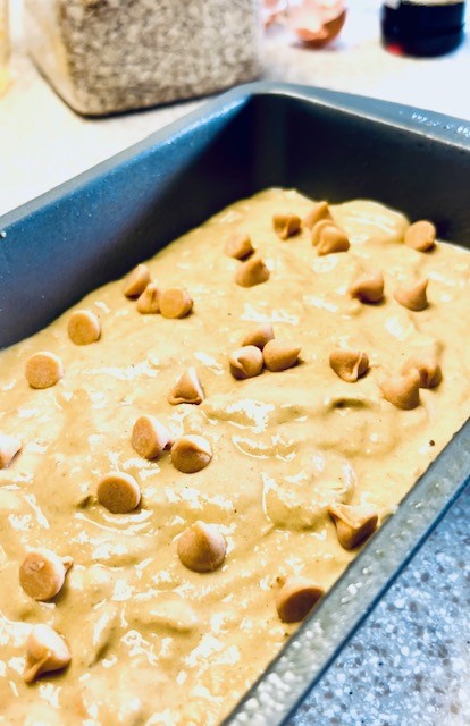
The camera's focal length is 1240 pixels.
Comparing the spot at pixel <402, 530> and the spot at pixel <199, 464>, the more distant object is the spot at pixel <199, 464>.
The estimated depth of the butterscotch chip at pixel <44, 652> from the camera is 9 in.
The spot at pixel <157, 397> lies at roughly 11 in from the camera.
The distance between the lens and the spot at pixel <463, 361> is 12 in.
Measured in 3D, the distance from the spot at pixel <199, 464> to the butterscotch chip at pixel <44, 652> is 2 in.
The estimated distance from the spot at pixel <157, 397> to the spot at pixel <402, 530> is 3 in.
